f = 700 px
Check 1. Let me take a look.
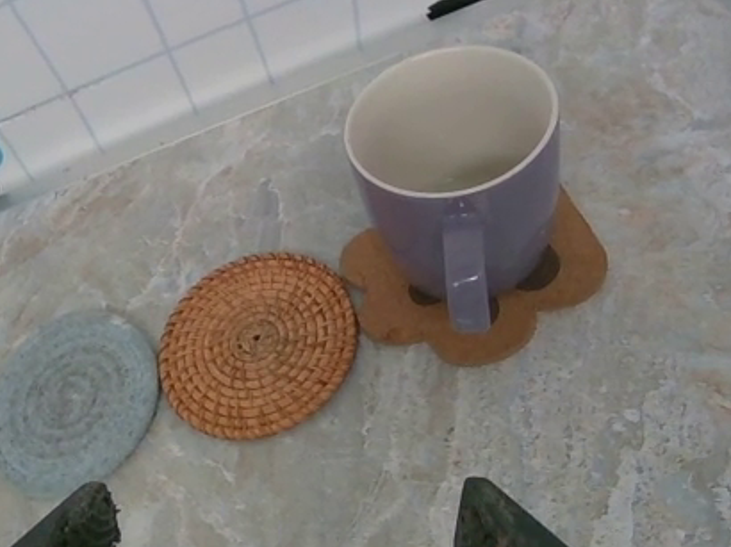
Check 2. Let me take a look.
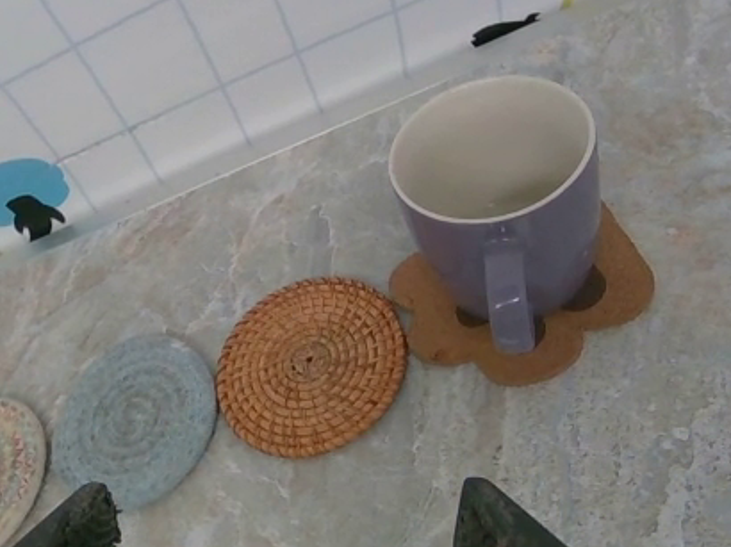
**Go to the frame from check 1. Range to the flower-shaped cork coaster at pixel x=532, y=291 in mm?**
324 millimetres

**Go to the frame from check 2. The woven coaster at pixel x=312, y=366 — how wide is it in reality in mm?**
105 millimetres

